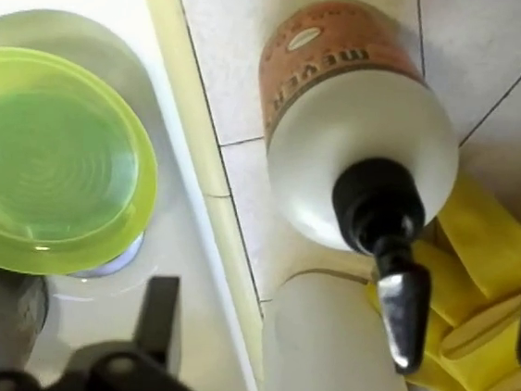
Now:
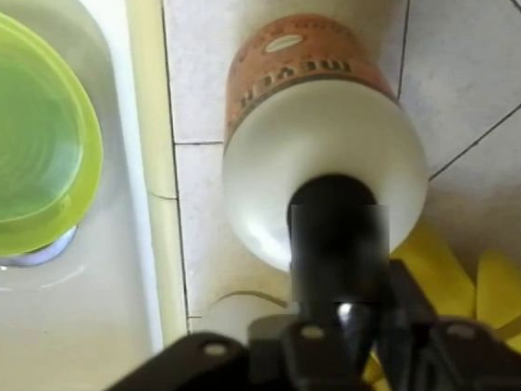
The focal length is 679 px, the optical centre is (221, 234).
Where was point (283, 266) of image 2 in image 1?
[338, 245]
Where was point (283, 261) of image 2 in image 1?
[337, 241]
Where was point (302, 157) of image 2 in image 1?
[338, 146]
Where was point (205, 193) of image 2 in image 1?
[256, 185]
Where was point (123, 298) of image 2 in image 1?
[198, 291]
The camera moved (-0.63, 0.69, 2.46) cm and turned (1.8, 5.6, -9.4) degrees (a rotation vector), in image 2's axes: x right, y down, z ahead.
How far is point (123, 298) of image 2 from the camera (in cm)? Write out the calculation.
Same point in image 1: (198, 291)
Lens distortion: small
Corrected for the turn = (198, 291) rotated by (-1.8, -5.6, 9.4) degrees = (120, 303)
Parallax in y = 303 − 298 = 5 px, too small to triangulate
Depth ≈ 59.1 cm
